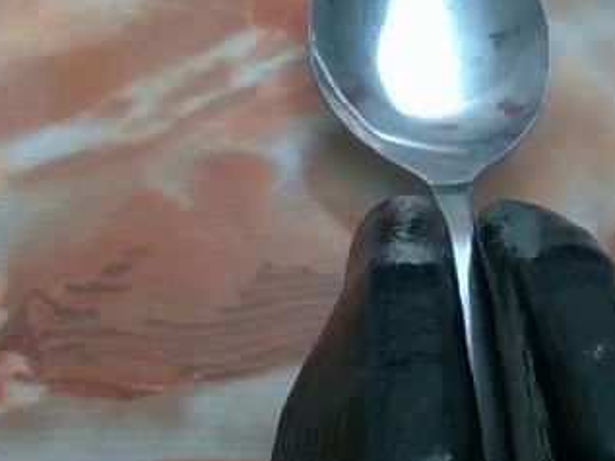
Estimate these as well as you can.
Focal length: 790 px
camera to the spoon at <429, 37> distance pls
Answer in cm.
around 13.3 centimetres

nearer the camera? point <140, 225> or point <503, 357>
point <503, 357>

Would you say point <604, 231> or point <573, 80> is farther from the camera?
point <573, 80>

